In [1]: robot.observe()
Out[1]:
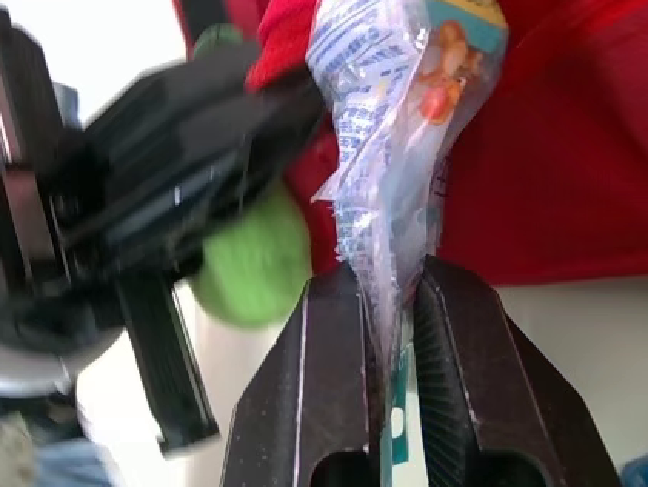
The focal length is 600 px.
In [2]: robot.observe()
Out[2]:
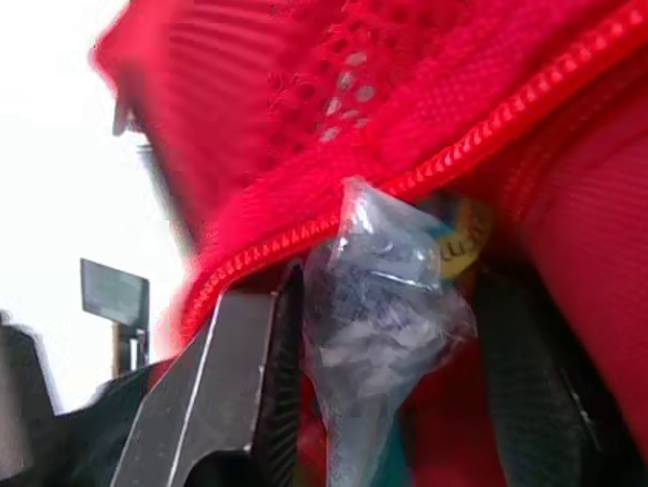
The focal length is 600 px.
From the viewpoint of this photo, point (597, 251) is 0.063 m away.
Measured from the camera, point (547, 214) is 0.069 m away.
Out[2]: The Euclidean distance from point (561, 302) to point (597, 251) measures 0.007 m.
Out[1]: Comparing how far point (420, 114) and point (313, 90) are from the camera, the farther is point (313, 90).
